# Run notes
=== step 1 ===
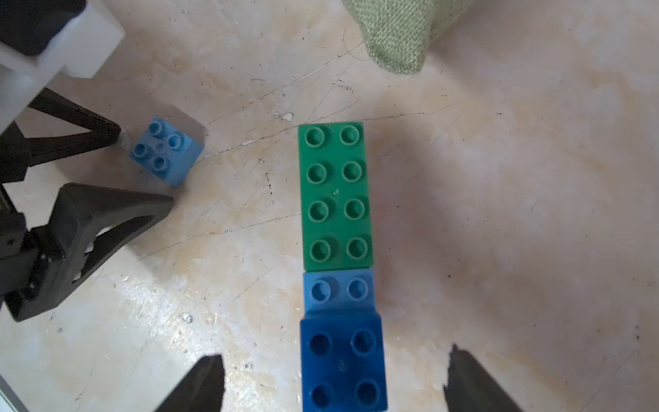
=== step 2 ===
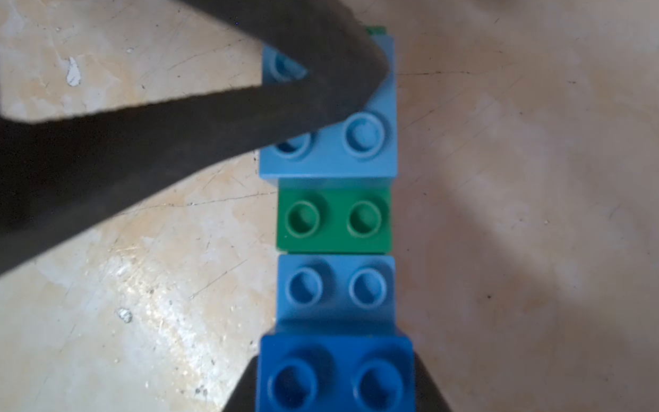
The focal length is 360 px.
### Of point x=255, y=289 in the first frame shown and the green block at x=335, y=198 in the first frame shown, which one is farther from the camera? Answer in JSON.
{"result": "point x=255, y=289 in the first frame shown"}

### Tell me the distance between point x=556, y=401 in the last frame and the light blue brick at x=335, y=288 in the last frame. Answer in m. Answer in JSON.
{"result_m": 0.134}

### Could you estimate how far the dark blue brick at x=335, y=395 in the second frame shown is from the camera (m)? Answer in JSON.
{"result_m": 0.079}

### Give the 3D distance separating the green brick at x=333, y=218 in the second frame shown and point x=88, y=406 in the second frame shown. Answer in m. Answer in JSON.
{"result_m": 0.159}

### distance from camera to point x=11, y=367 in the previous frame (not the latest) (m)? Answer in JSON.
{"result_m": 0.241}

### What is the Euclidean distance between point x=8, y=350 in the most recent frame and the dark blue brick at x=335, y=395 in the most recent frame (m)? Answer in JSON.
{"result_m": 0.188}

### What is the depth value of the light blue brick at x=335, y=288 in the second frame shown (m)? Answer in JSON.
{"result_m": 0.096}

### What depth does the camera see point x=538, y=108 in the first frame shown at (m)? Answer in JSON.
{"result_m": 0.245}

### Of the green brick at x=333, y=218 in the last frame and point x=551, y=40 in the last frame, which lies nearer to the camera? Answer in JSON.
{"result": "green brick at x=333, y=218 in the last frame"}

